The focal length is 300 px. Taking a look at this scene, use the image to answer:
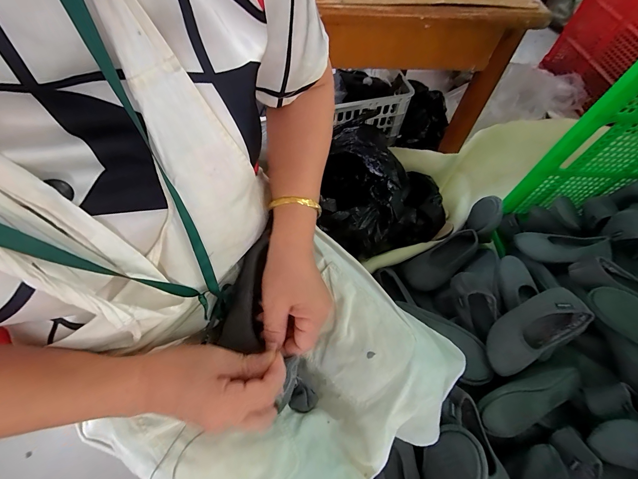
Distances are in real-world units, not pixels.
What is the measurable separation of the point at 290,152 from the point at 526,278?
2.302ft

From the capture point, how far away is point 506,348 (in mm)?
623

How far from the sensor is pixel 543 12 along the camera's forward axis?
524 millimetres

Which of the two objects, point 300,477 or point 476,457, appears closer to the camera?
point 300,477

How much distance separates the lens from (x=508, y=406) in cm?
57.5

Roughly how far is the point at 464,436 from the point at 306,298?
15.94 inches

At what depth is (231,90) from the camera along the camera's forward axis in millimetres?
197

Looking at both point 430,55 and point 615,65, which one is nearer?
point 430,55

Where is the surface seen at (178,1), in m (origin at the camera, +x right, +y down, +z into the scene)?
(-0.072, -0.122, 0.153)

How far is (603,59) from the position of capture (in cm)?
113.7

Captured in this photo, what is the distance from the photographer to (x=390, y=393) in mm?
338

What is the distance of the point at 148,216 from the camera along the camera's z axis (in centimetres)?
20.2

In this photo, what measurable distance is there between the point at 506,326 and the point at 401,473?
0.36 meters

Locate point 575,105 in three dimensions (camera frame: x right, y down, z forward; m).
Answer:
(1.032, -0.541, 1.205)

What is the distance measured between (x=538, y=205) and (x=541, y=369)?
48.6 cm

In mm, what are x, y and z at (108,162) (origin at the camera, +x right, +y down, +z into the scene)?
(-121, -44, 172)

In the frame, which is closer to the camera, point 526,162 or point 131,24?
point 131,24

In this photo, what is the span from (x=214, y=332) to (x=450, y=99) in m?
1.21

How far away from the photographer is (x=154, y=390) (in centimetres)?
25.5

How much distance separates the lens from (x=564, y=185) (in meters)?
0.83

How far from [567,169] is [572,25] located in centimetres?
107.1

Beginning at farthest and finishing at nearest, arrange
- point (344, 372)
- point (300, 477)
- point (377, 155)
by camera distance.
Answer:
point (377, 155) → point (344, 372) → point (300, 477)

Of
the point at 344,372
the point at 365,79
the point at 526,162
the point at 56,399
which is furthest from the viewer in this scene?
the point at 526,162
